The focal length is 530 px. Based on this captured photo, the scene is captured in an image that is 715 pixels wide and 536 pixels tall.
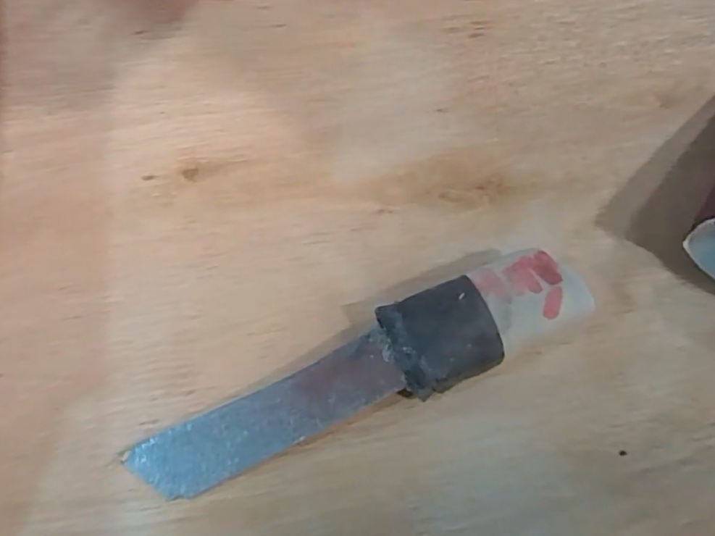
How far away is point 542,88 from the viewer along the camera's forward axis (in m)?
0.178

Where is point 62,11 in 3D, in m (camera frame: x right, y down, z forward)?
(-0.095, -0.082, 0.169)

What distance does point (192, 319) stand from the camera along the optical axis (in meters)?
0.141

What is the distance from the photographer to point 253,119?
0.170m

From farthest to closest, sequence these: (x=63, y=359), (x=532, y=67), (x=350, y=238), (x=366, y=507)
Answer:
(x=532, y=67), (x=350, y=238), (x=63, y=359), (x=366, y=507)

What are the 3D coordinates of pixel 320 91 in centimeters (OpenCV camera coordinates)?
(-1.2, -5.8, 17.5)

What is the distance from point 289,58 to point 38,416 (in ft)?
0.421

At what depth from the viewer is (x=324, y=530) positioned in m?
0.106

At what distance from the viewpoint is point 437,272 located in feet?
0.486

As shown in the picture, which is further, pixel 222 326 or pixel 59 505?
pixel 222 326

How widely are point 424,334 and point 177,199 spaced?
0.278ft

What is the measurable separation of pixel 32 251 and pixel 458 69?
14.3 centimetres

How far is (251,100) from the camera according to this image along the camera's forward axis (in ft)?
0.562

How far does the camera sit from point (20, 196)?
0.154 meters

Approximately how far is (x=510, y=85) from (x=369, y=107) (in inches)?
1.91

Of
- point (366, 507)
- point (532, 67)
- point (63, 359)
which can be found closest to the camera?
point (366, 507)

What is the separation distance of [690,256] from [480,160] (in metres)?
0.066

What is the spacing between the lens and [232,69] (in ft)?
0.569

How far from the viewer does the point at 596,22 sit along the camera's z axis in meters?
0.186

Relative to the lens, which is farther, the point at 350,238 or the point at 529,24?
the point at 529,24

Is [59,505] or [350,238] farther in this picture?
[350,238]

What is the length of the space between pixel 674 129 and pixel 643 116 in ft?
0.035

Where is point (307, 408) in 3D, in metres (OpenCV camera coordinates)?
(-0.011, 0.032, 0.121)
